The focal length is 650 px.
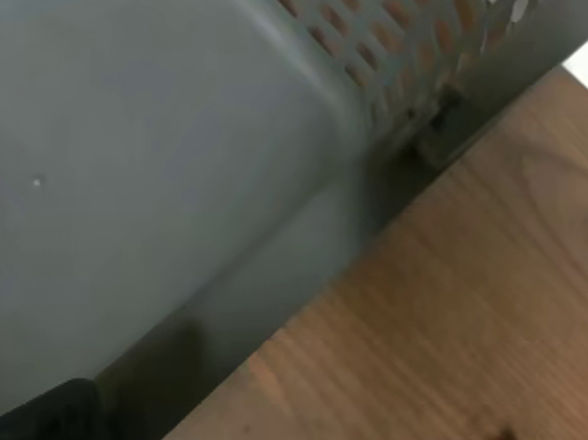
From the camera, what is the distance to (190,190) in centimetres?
39.4

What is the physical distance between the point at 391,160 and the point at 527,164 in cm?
36.7

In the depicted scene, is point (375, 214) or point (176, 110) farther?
point (176, 110)

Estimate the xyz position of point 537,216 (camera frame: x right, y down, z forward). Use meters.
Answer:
(0.183, -0.003, 0.467)

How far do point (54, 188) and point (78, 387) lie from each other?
0.297m

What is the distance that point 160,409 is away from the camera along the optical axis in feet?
0.438

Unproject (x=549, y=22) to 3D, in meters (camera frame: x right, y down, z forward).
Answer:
(0.070, -0.054, 0.167)

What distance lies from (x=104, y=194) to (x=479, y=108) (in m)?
0.272

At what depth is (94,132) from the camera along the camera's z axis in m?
0.389

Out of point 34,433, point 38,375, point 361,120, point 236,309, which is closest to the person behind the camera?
point 34,433

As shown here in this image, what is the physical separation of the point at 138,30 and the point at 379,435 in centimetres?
28.8

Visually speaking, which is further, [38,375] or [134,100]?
[134,100]

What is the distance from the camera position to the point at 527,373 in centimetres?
43.0

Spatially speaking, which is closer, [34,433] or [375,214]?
[34,433]

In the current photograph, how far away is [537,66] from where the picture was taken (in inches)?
6.38

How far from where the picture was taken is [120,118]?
394 millimetres

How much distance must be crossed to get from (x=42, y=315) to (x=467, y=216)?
0.898ft

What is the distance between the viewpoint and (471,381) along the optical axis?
0.422m

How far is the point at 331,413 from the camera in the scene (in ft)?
1.326

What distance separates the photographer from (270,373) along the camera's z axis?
15.96 inches

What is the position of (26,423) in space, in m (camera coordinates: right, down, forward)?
(-0.033, 0.025, 0.089)

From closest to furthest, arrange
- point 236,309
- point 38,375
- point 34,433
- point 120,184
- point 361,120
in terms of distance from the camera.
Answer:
point 34,433 → point 236,309 → point 38,375 → point 120,184 → point 361,120

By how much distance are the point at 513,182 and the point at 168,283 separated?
259mm
